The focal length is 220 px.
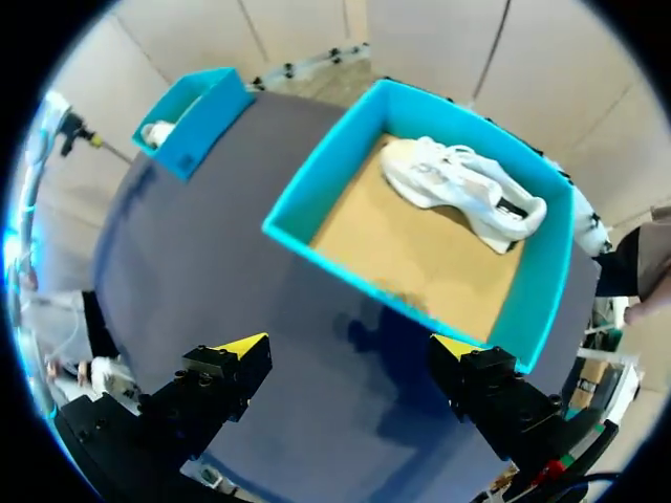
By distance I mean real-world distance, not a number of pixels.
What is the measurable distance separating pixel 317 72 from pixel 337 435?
2.390 metres

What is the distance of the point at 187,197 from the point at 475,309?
0.678m

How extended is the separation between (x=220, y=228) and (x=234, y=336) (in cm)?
22.0

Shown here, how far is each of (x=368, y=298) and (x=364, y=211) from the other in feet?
0.480

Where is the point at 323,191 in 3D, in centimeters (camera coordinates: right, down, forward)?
(-3.9, -9.8, 31.2)

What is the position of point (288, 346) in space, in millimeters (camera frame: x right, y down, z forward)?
(-104, 151, 346)

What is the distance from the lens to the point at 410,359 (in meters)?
0.324

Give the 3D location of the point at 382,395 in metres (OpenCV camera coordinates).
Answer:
(0.054, 0.231, 0.316)

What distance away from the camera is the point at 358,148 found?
335 millimetres

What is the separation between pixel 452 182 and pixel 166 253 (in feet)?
2.045

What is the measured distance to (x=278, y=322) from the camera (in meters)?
0.355

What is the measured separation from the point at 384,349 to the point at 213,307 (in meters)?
0.333

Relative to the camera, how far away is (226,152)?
1.456ft

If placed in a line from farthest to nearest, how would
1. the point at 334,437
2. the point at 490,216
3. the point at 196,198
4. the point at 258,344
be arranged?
the point at 196,198, the point at 334,437, the point at 490,216, the point at 258,344

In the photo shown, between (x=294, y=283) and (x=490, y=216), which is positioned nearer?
(x=490, y=216)

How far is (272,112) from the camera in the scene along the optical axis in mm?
455

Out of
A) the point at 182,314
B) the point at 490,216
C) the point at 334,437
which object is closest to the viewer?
the point at 490,216

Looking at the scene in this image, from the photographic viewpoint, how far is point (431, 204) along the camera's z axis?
34.4 cm

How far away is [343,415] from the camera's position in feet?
1.031

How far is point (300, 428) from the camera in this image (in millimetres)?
314

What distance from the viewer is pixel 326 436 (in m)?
0.307

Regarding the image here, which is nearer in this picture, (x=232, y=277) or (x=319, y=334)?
(x=319, y=334)

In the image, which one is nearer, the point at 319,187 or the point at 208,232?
the point at 319,187
